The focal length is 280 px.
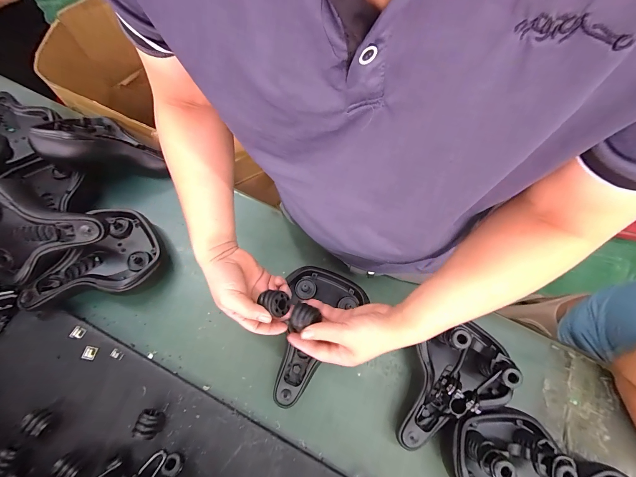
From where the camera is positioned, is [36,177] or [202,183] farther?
[36,177]

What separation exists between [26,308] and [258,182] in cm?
60.2

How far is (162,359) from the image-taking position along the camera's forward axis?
21.57 inches

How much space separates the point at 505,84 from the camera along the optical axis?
0.507ft

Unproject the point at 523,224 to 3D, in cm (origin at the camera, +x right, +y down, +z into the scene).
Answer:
(21.0, -1.5, 29.0)

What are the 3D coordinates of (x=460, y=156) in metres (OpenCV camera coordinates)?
(0.103, -0.059, 0.206)

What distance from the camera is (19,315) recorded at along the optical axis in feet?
1.760

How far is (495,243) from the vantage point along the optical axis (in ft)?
1.028

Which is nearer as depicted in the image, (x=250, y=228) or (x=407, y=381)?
(x=407, y=381)

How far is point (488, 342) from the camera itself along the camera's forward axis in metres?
0.545

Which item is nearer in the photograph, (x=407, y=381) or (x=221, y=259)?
(x=221, y=259)

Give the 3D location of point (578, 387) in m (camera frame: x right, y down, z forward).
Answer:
(0.525, 0.300, 0.572)

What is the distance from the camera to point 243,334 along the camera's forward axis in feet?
1.890

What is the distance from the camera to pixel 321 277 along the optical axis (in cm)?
57.5

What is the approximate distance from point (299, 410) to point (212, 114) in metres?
0.522

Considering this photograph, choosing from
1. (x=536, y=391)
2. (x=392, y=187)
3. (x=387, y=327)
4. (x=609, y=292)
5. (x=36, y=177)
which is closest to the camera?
(x=392, y=187)

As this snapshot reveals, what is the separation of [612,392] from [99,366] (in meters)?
1.000

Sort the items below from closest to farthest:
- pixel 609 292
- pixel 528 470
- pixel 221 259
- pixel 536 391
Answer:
pixel 221 259 < pixel 528 470 < pixel 536 391 < pixel 609 292

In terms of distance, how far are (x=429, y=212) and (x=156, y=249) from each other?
1.731 ft

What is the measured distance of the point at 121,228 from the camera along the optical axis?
1.910 feet

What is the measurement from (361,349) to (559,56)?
32.9 cm

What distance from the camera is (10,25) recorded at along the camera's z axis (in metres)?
0.830

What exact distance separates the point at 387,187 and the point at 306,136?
0.295ft
